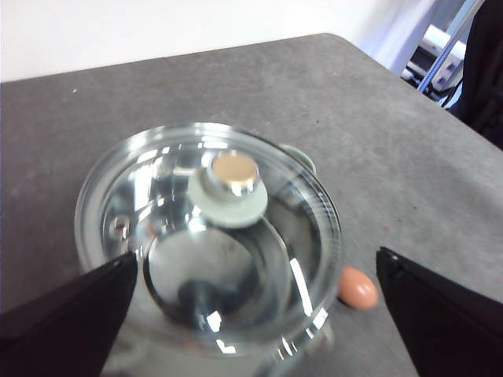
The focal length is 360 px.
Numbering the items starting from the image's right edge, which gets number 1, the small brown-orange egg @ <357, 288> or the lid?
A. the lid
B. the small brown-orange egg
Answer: B
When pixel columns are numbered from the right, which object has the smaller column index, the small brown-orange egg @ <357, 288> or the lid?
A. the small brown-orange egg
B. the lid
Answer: A
